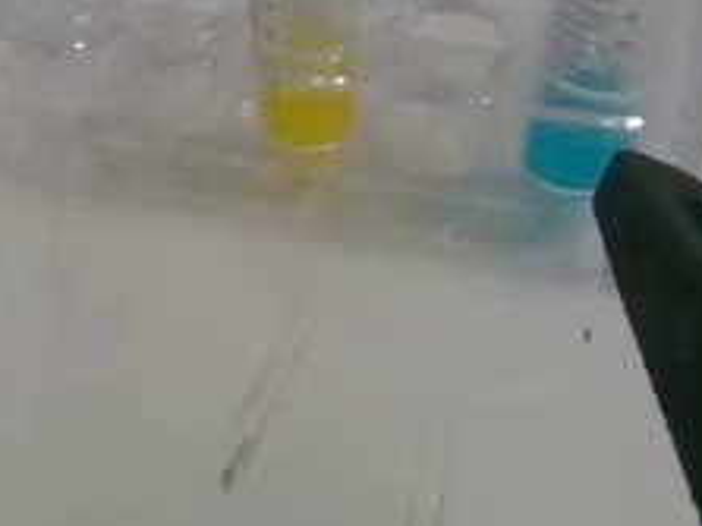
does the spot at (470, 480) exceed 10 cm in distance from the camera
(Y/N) Y
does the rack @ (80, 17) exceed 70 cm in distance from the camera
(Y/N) N
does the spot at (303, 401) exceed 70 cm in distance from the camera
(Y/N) N
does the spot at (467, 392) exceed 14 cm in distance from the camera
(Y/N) Y
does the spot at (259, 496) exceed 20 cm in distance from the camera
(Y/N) Y
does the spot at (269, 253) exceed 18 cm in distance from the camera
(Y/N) Y
